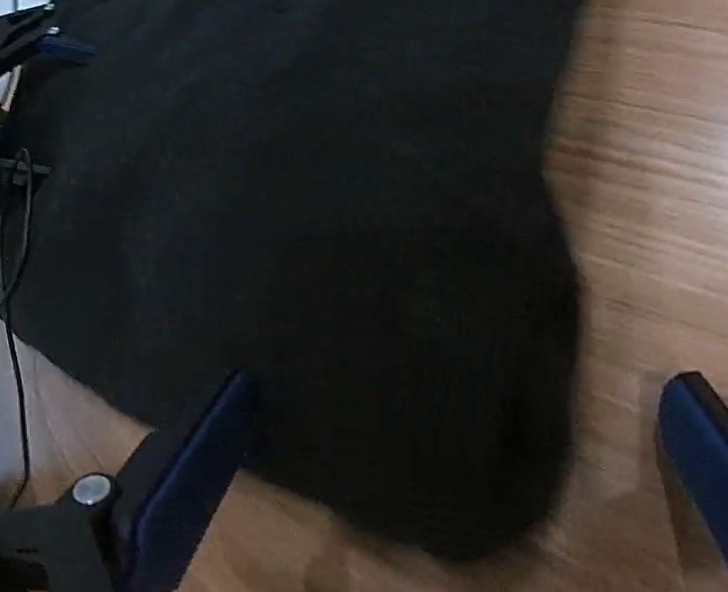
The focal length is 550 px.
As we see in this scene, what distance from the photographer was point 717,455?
0.284 feet

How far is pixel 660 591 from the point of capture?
0.11 meters

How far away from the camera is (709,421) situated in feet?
0.30

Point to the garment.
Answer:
(333, 110)

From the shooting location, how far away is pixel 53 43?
35.9 cm

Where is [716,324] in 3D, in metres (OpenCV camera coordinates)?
(0.087, 0.010, 0.119)

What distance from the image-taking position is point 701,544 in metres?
0.11

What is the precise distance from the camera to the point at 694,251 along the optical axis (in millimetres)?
126

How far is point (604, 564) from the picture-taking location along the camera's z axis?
12.2cm

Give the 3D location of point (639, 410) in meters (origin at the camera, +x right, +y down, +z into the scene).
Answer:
(0.069, 0.031, 0.127)

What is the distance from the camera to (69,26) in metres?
0.43
